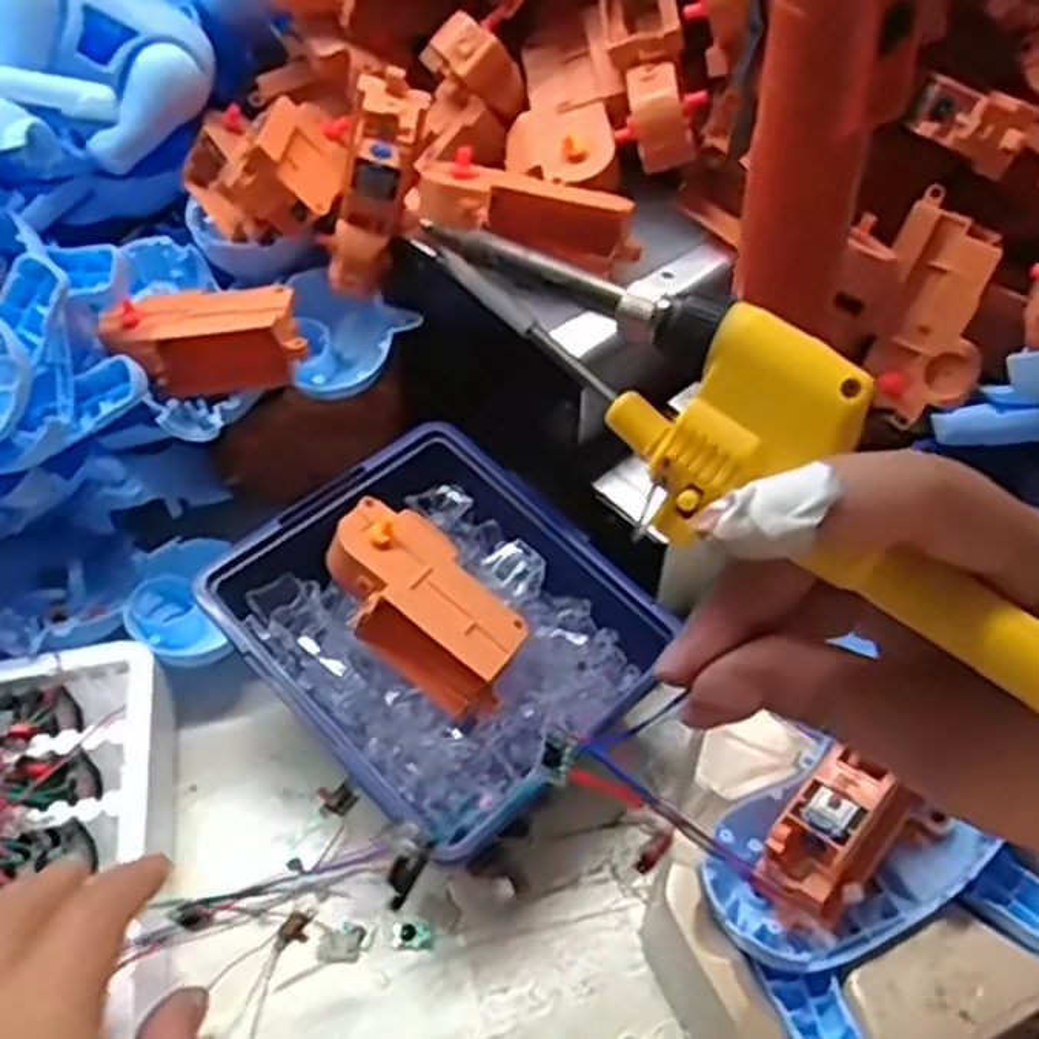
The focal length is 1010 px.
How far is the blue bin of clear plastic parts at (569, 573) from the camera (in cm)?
44.3
